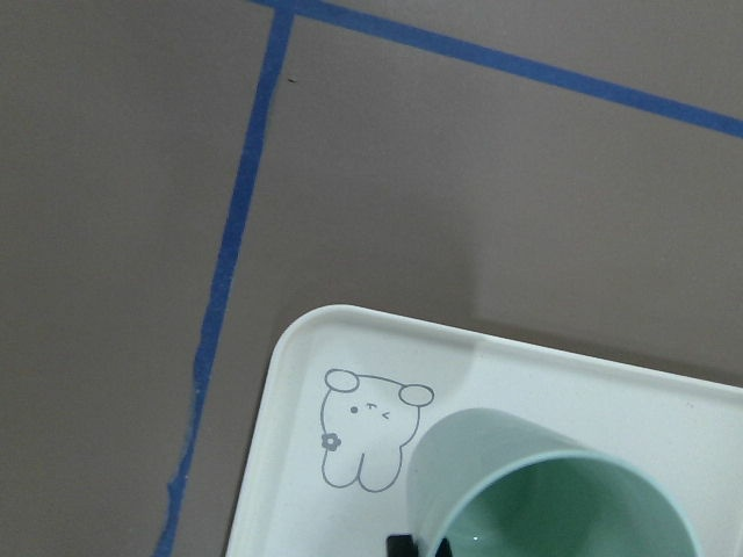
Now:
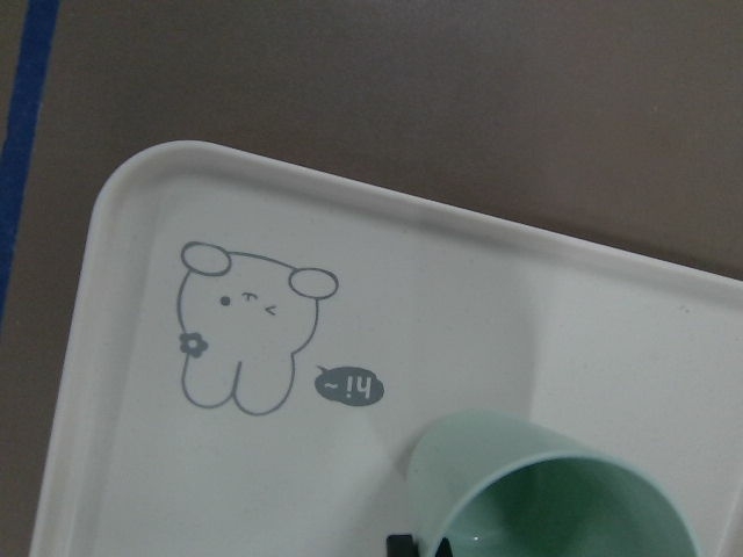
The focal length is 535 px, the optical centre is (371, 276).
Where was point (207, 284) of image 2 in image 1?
[342, 398]
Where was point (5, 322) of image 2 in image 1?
[202, 427]
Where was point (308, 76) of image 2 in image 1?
[412, 250]
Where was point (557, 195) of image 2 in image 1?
[591, 326]
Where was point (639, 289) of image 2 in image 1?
[654, 394]
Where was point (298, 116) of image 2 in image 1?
[405, 278]
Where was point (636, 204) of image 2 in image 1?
[650, 330]
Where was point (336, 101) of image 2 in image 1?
[431, 267]
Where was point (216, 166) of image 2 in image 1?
[350, 317]
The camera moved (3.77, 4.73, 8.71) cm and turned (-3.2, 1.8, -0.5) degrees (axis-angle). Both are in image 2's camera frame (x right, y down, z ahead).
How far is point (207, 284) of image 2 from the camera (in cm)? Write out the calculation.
In image 1: (342, 398)
Lens distortion: small
Corrected for the turn = (342, 398) rotated by (3.2, -1.8, 0.5) degrees = (325, 367)
Disparity in x = 325 − 207 = 118 px
Pixels from centre = 325 − 371 = -46 px
Depth = (focal length × move right − pixels from centre × move ahead) / disparity = (535 × 3.77 − (-46) × 8.71) / 118 = (2016.95 − (-400.66)) / 118 = 2417.61 / 118 = 20.5 cm
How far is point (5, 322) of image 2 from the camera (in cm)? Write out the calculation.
In image 1: (202, 427)
Lens distortion: small
Corrected for the turn = (202, 427) rotated by (3.2, -1.8, 0.5) degrees = (185, 395)
Disparity in x = 185 − 5 = 180 px
Pixels from centre = 185 − 371 = -186 px
Depth = (focal length × move right − pixels from centre × move ahead) / disparity = (535 × 3.77 − (-186) × 8.71) / 180 = (2016.95 − (-1620.06)) / 180 = 3637.01 / 180 = 20.2 cm
